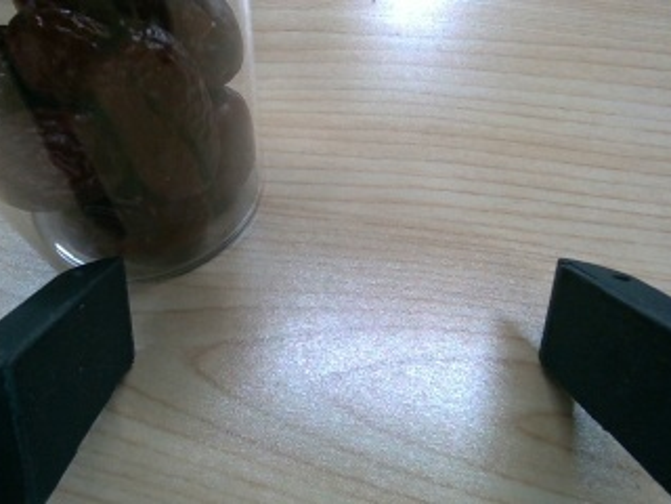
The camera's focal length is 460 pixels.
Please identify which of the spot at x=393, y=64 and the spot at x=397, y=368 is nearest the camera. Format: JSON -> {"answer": "spot at x=397, y=368"}
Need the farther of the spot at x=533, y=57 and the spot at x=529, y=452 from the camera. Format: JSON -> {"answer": "spot at x=533, y=57"}
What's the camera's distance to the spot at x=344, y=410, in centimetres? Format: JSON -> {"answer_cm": 12.6}
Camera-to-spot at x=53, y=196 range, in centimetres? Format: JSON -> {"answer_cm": 10.1}
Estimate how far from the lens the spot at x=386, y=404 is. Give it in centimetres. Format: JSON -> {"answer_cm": 12.7}
